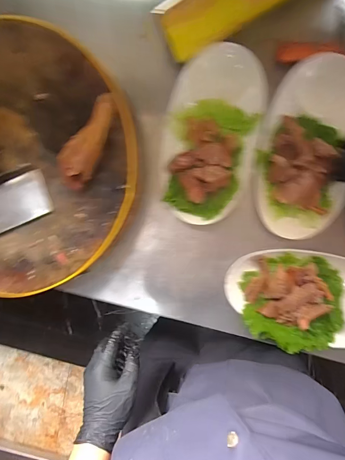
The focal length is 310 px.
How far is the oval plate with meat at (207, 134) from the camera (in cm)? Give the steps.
Opposite edges: (233, 42), (186, 223)
Real span ≈ 33.2 cm
Span in pixels = √((233 − 186)² + (223 − 42)²) = 187 px
Distance = focal length × real span / span in pixels = 310 × 33.2 / 187 = 55.0 cm
